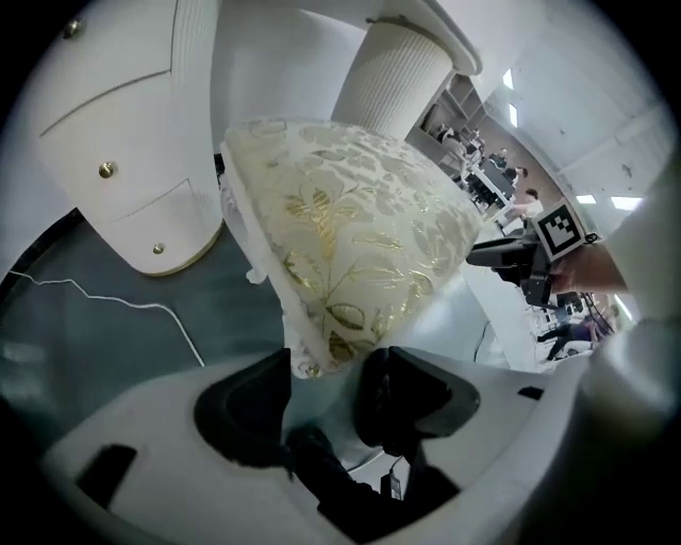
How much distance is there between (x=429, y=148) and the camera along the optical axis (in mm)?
837

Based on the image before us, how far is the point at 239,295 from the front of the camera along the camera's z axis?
0.415 meters

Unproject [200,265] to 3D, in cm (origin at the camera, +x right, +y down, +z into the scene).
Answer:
(-43.6, -2.0, 40.5)

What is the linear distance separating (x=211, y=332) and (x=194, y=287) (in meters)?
0.146

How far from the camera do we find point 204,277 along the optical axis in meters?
0.398

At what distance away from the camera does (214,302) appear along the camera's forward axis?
380mm

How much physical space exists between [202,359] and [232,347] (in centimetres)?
8.8

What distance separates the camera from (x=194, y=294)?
365mm

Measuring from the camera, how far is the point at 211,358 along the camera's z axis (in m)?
0.315

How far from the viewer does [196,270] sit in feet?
1.291

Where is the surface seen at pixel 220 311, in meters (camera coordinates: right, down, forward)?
(-0.332, 0.109, 0.377)

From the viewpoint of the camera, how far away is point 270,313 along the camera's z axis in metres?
0.422

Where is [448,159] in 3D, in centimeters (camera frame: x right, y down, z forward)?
(71.1, -75.0, 81.8)

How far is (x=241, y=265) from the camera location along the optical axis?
0.457 metres
